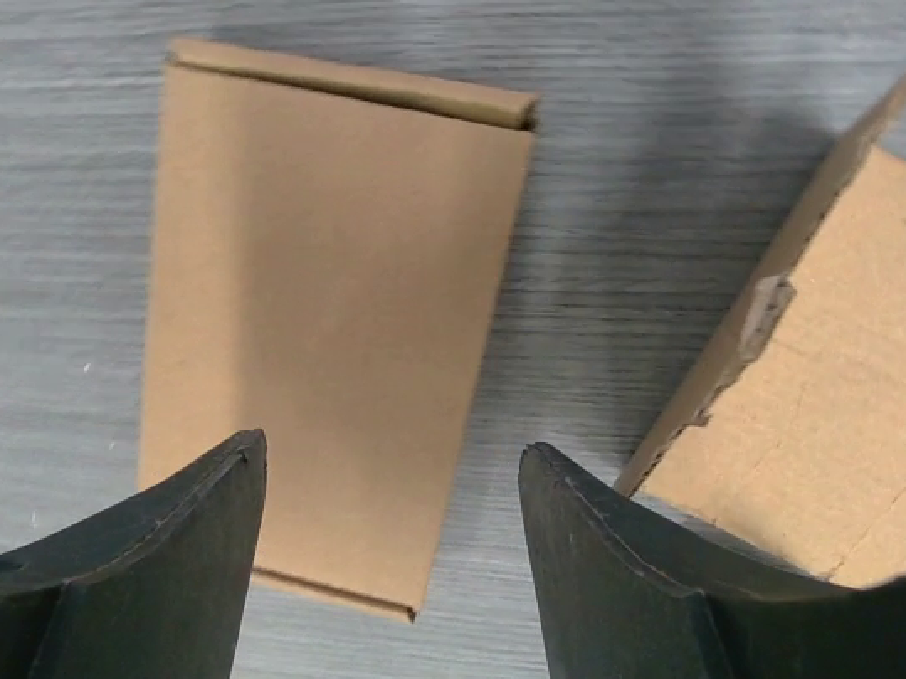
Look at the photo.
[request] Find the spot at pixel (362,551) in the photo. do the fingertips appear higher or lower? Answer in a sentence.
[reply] In the photo, the fingertips appear higher than the spot at pixel (362,551).
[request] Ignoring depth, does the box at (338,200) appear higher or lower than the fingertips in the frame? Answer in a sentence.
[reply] The box at (338,200) is higher in the frame.
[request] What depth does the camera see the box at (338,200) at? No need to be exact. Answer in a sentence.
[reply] The camera is 6 inches from the box at (338,200).
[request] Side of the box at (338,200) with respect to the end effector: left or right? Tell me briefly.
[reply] Confirmed: left.
